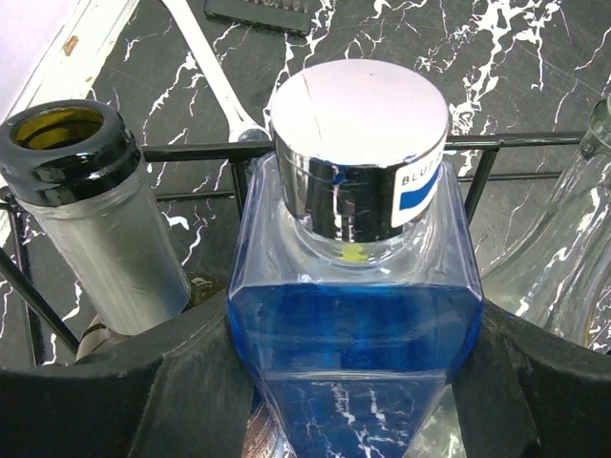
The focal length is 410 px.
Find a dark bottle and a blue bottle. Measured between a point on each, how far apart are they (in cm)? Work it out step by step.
Dark bottle: at (105, 229), depth: about 10.4 cm
Blue bottle: at (354, 334), depth: about 10.2 cm
Gap across the image: about 6.8 cm
Depth gap = 10.4 - 10.2 = 0.2 cm
Straight-line distance = sqrt(gap across the image^2 + depth gap^2) = sqrt(6.8^2 + 0.2^2) = 6.8 cm
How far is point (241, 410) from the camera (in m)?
0.116
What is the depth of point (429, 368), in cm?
11.0
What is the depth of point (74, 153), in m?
0.095
